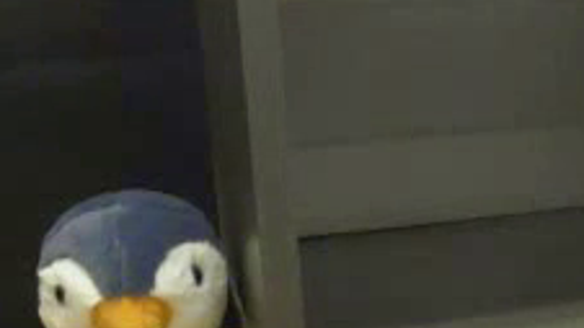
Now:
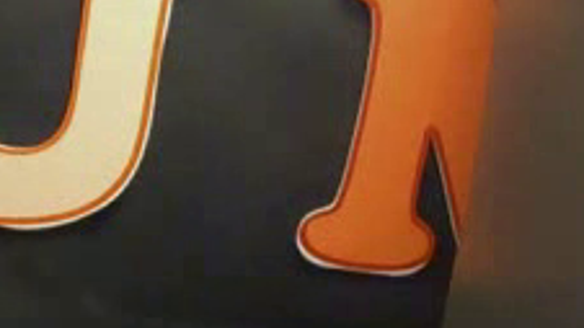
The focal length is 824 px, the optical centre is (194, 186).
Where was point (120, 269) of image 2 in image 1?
out of view
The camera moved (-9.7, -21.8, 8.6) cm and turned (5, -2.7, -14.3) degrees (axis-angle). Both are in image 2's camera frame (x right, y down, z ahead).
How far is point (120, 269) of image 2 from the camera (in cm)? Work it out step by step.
In image 1: out of view, so can't triangulate
Estimated depth ≈ 68.5 cm
